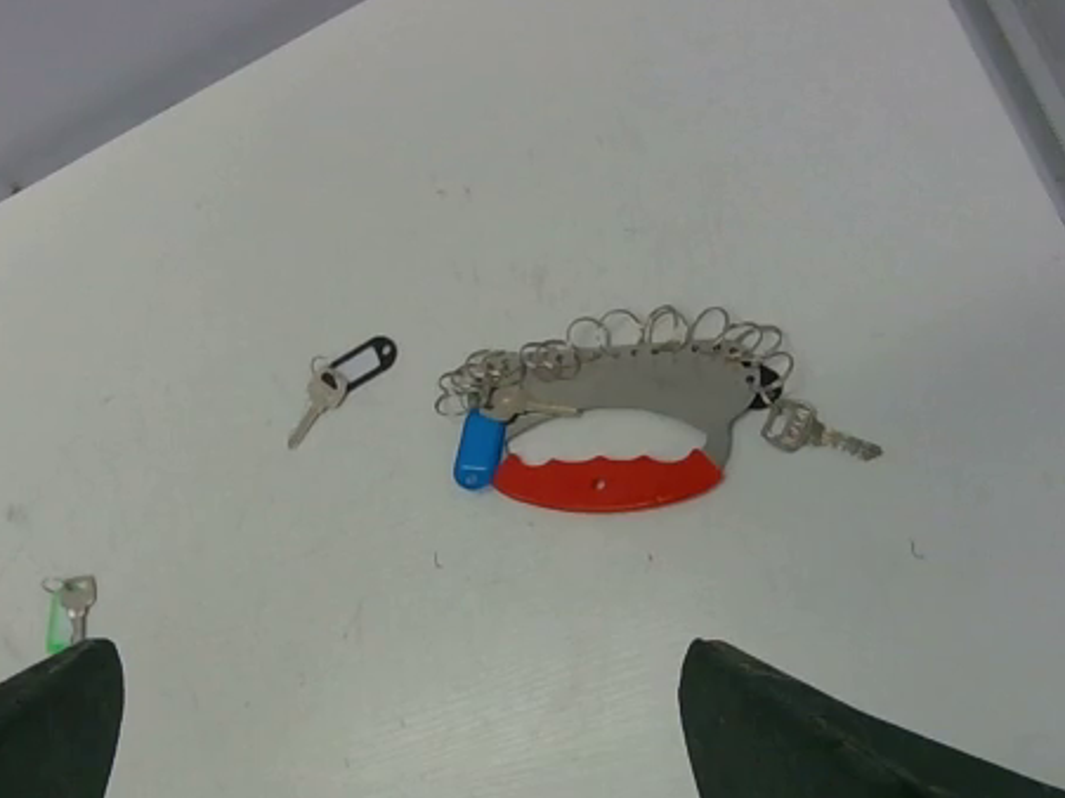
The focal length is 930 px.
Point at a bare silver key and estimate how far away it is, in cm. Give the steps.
Location: (792, 423)
Edges: (766, 418), (876, 454)
Size in pixels = √((876 − 766)² + (454 − 418)²) = 116 px
Real size ≈ 5.1 cm
Distance = focal length × real size / size in pixels = 930 × 5.1 / 116 = 40.9 cm
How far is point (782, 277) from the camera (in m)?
0.460
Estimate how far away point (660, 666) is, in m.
0.442
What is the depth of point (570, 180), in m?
0.520
